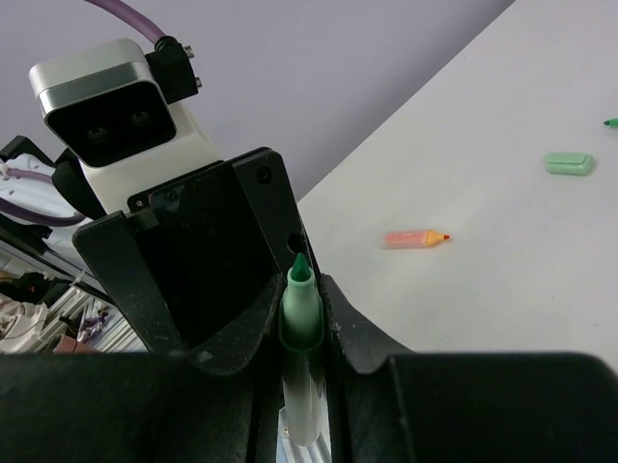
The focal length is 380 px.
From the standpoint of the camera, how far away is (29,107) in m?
0.578

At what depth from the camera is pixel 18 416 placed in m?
0.031

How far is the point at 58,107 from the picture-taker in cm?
13.2

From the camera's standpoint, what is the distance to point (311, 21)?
25.58 inches

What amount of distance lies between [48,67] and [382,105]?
70.6cm

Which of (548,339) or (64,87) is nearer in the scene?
(64,87)

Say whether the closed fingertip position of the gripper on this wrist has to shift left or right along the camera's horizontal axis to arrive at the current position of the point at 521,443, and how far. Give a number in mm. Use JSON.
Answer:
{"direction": "right", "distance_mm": 19}

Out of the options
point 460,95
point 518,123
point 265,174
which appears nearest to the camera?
point 265,174

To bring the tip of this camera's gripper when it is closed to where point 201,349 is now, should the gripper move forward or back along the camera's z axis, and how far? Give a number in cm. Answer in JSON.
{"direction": "back", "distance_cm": 6.8}

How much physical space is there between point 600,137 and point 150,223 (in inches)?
18.99

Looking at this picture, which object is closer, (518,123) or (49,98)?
(49,98)

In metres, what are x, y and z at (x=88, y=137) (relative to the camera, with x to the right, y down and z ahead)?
(-0.087, -0.038, 0.149)

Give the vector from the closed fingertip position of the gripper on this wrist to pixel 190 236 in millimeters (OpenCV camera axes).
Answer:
(-51, -19, 22)

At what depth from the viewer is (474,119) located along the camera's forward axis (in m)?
0.566

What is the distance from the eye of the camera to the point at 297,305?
4.29 inches

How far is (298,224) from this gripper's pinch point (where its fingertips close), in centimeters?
3.1

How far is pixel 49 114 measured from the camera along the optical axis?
0.132 metres

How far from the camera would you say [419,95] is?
0.701m

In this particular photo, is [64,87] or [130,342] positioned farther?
[130,342]

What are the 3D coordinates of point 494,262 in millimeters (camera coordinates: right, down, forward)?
(202, 33, 405)

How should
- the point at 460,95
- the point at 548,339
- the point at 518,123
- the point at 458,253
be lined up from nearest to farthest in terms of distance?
the point at 548,339 → the point at 458,253 → the point at 518,123 → the point at 460,95

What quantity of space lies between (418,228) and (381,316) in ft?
0.432

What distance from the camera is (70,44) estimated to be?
1.824ft

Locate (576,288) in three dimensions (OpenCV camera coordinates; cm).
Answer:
(24.6, 5.2, 34.0)

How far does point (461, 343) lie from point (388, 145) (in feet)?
1.288
